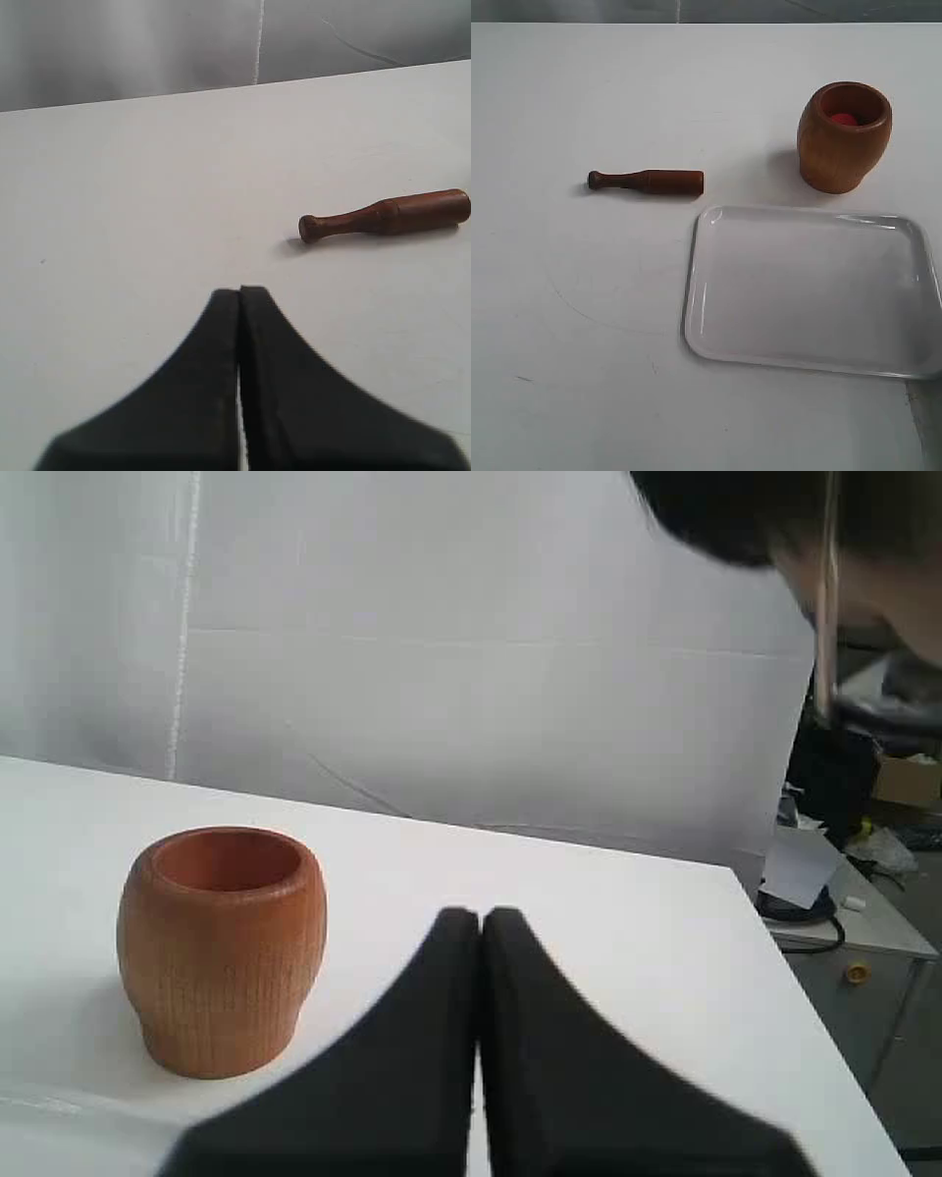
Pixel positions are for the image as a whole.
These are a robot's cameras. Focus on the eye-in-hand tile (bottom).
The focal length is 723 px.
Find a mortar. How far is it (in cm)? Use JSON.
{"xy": [222, 948], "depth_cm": 35.1}
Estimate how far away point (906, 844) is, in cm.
319.9
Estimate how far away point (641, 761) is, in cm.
79.1
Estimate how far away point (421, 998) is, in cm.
8.5
